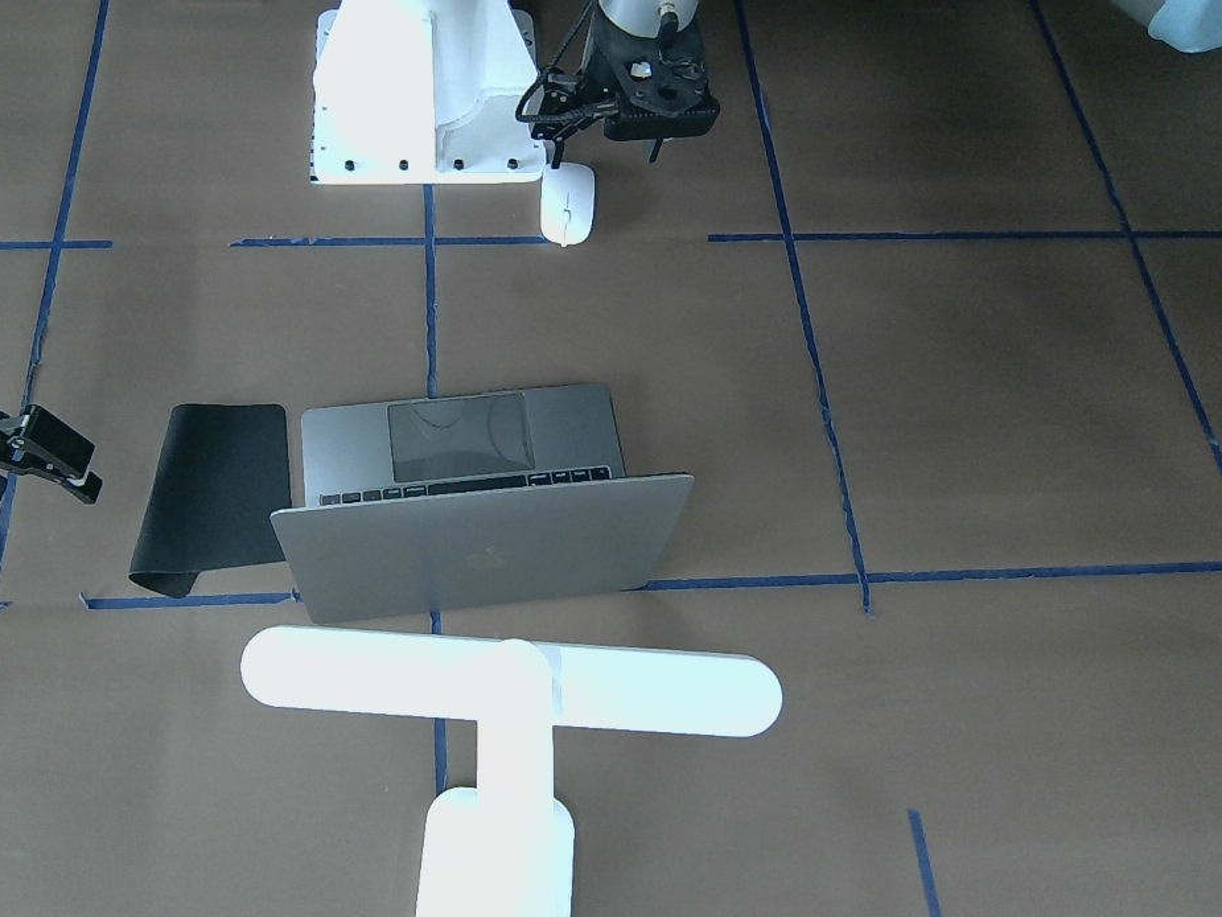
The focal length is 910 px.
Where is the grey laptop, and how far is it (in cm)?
(415, 508), 64.8 cm
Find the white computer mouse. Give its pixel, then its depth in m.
(568, 189), 1.007 m
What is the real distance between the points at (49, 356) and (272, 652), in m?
0.605
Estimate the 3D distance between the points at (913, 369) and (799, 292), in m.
0.143
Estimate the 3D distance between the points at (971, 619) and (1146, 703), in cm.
16.1
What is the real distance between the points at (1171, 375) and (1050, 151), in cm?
31.5
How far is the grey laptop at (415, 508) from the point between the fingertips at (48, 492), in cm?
30.7
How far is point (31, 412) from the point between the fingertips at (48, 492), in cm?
12.1
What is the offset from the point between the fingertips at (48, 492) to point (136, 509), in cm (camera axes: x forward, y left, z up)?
13.1, -1.8, -1.7
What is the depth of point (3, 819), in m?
0.745
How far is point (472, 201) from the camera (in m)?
1.020
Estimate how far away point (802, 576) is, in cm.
85.5
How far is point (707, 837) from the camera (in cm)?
75.6
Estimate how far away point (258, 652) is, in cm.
46.2
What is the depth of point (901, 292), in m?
1.003
